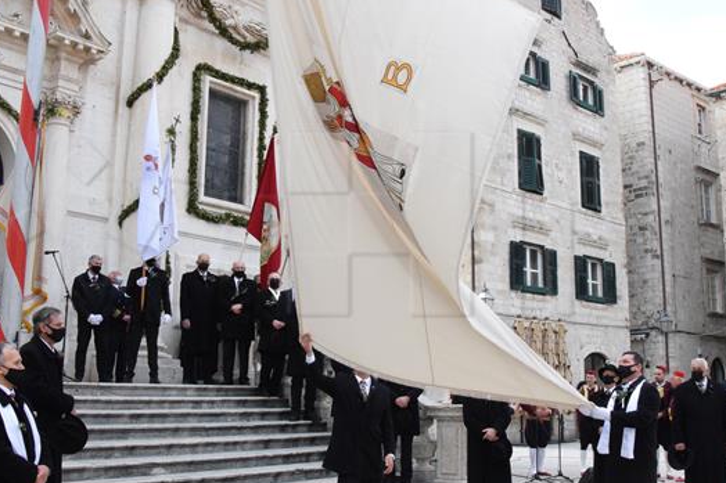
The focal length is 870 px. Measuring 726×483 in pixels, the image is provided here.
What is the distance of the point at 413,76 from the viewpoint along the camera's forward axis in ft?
15.1

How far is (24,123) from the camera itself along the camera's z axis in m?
6.27

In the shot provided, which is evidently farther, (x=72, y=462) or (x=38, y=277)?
(x=38, y=277)

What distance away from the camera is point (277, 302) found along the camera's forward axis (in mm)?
11953

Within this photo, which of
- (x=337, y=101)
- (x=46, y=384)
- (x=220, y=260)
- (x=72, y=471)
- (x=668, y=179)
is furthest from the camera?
(x=668, y=179)

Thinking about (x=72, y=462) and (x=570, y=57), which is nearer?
(x=72, y=462)

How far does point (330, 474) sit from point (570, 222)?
61.5 ft

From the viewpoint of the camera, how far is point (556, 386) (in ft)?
14.0

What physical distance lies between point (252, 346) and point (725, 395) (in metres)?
7.69

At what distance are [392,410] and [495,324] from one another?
5960 mm

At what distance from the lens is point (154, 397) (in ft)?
36.2

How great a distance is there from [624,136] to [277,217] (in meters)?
22.5

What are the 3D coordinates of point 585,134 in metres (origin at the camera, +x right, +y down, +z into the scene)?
(7.34, -3.52, 28.19)

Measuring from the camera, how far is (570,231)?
27.0 meters

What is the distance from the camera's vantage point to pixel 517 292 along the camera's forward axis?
24.5 m

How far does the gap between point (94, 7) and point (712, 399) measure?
11082 millimetres

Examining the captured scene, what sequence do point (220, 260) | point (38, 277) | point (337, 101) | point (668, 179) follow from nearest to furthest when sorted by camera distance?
1. point (337, 101)
2. point (38, 277)
3. point (220, 260)
4. point (668, 179)

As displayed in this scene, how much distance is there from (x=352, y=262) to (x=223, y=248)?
11.3 metres

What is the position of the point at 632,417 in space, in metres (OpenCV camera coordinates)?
(2.29, 1.49, 7.28)

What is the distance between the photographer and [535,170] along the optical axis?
25.8m

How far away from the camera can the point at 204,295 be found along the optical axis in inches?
499

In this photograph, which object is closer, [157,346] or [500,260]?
[157,346]

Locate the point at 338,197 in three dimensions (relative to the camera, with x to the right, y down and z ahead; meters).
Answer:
(-0.12, -0.23, 4.50)
